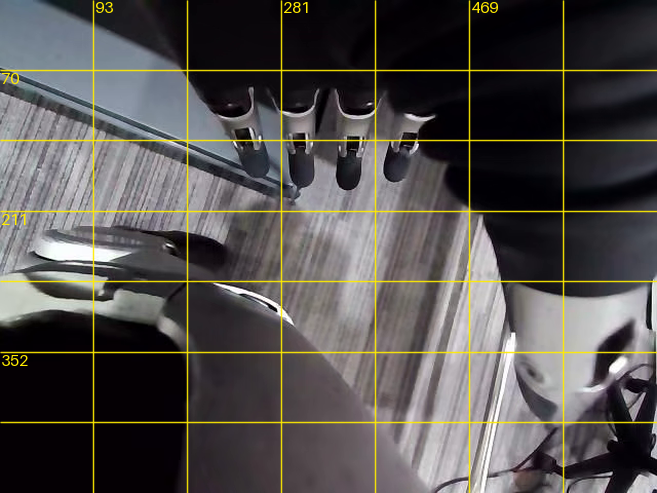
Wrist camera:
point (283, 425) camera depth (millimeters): 90
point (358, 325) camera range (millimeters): 678
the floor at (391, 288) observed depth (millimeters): 704
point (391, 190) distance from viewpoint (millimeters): 696
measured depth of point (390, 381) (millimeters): 711
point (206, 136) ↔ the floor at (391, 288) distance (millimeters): 471
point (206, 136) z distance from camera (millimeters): 425
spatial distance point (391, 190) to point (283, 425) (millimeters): 650
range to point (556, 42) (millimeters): 47
